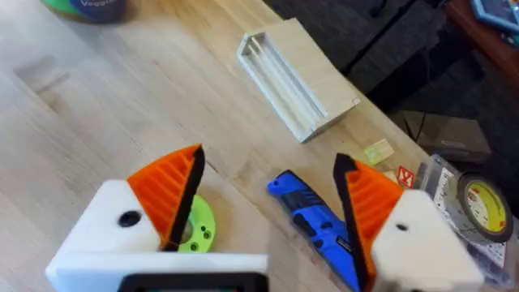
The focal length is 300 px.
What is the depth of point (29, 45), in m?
0.383
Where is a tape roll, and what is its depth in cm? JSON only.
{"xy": [480, 202], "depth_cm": 49.7}
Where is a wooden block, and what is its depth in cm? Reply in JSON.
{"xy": [296, 75], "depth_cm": 45.6}
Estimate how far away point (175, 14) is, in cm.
48.7
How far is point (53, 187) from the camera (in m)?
0.328
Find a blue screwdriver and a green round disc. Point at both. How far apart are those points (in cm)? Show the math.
Blue screwdriver: pixel (319, 225), depth ~ 38.0 cm
Green round disc: pixel (197, 232), depth ~ 34.6 cm
Offset across the image ~ 14.8 cm
Depth offset = 38.0 - 34.6 = 3.4 cm
Straight-line distance = sqrt(offset across the image**2 + depth offset**2) = sqrt(14.8**2 + 3.4**2) = 15.2 cm
